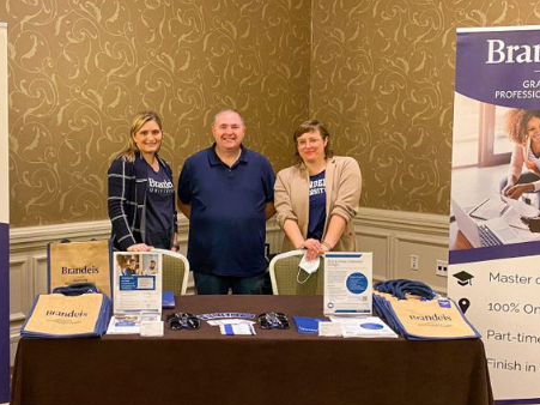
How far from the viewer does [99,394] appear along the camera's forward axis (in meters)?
2.29

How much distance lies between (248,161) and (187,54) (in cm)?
147

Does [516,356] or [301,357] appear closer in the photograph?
[301,357]

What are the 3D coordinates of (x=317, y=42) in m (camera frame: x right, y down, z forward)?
(0.36, -1.22, 5.46)

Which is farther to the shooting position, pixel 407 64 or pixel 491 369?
pixel 407 64

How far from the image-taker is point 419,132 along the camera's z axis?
4908 millimetres

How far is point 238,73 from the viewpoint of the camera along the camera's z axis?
5.04 meters

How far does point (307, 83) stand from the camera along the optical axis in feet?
18.1

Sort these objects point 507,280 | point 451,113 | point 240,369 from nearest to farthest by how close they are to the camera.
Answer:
point 240,369 < point 507,280 < point 451,113

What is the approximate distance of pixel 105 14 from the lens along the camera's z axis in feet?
13.9

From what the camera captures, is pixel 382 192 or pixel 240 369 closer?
pixel 240 369

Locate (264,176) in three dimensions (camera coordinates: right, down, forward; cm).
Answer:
(-3, -13, 359)

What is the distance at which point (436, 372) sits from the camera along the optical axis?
2.40 meters

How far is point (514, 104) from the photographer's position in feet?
10.3

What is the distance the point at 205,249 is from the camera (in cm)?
347

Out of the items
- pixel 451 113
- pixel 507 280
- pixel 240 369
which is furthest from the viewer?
pixel 451 113

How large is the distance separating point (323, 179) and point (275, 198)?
0.26 meters

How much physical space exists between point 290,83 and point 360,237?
128 cm

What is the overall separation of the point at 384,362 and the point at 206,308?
732 mm

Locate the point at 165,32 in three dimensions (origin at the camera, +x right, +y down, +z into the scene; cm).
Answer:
(-67, -109, 456)

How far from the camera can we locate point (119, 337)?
7.57ft

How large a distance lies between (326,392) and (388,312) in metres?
0.40

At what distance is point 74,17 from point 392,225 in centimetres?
256
